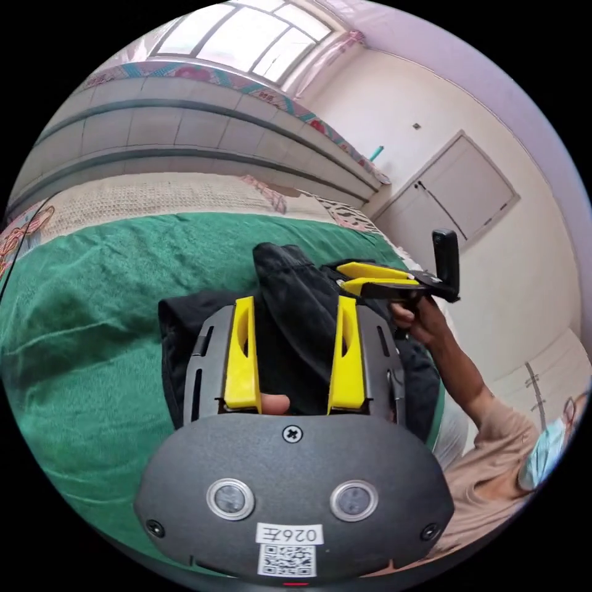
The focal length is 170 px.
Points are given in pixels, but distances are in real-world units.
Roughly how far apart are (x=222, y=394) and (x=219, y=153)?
3.585 ft

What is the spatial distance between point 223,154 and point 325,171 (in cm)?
93.1

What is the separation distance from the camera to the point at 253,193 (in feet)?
1.41

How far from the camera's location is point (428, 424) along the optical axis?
315 mm

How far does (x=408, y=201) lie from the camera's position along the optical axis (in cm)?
186.8

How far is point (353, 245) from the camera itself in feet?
1.83

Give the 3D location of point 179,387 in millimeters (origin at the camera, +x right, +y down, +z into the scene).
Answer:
(-114, 83, 131)

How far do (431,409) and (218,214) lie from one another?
0.72 m

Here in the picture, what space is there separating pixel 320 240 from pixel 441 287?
32.5cm

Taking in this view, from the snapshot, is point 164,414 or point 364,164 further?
point 364,164

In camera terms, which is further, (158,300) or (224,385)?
(158,300)

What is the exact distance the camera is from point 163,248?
0.647 ft

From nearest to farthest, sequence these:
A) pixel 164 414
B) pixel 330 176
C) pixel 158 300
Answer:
pixel 164 414, pixel 158 300, pixel 330 176

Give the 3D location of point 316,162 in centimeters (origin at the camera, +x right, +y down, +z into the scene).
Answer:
(14.5, -109.1, 110.8)

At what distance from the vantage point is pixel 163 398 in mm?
132

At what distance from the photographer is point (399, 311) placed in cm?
21.9

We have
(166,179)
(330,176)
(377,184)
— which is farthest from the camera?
(377,184)

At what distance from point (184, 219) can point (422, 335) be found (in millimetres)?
434

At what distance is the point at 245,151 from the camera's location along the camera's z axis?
2.442 ft

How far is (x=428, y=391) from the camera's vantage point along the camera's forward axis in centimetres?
38.2

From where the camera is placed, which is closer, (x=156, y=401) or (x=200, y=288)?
(x=156, y=401)

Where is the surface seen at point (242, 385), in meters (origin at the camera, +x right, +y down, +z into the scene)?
(-0.024, 0.036, 0.066)

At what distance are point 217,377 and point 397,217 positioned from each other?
2740mm
